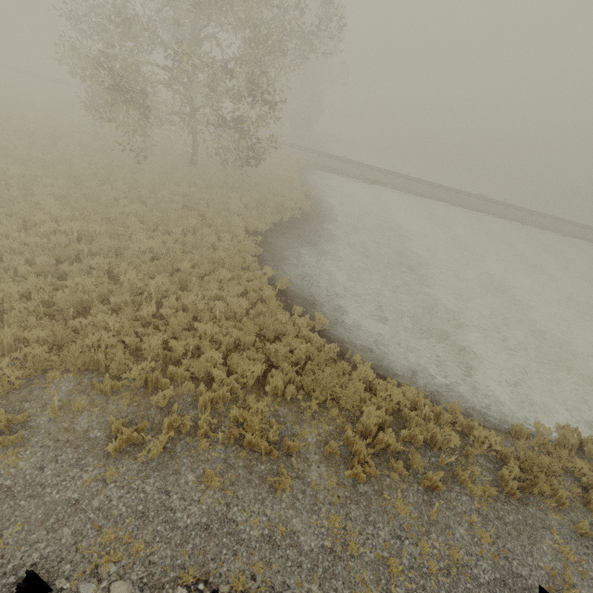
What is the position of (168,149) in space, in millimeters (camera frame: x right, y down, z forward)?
(-8656, -9906, 20000)

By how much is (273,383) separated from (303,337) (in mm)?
2236

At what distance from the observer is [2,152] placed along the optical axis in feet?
44.0

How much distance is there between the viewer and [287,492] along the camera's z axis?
5270mm

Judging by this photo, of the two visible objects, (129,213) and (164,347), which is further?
(129,213)

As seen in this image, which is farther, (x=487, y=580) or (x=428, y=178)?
(x=428, y=178)

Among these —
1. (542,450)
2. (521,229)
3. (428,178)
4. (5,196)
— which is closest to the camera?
(542,450)

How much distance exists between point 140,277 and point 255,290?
11.5ft

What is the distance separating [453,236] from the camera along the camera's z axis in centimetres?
2258

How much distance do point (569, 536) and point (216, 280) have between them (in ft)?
34.4

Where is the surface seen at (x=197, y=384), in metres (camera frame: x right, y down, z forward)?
(-2.22, 1.99, 6.68)

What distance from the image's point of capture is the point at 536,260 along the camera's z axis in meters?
23.1

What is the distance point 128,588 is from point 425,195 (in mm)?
33467

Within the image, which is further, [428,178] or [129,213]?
[428,178]

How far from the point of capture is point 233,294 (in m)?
9.27

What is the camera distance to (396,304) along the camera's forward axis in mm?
12172

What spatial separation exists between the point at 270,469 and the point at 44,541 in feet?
10.8

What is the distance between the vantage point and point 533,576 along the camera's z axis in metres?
5.11

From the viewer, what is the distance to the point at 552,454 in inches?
280

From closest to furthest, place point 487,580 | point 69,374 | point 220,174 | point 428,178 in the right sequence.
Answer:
point 487,580, point 69,374, point 220,174, point 428,178

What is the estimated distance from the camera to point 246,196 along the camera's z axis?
51.9 feet

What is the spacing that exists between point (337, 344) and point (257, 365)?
10.3 ft

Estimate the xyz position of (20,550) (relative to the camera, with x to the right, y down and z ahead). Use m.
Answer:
(-3.67, 3.39, 3.95)
